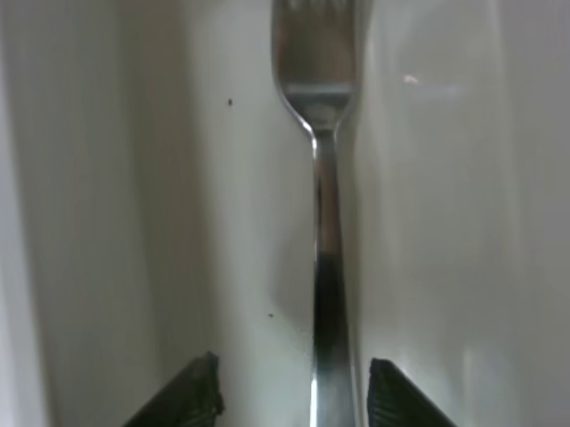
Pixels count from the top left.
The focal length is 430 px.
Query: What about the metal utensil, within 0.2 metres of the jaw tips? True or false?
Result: true
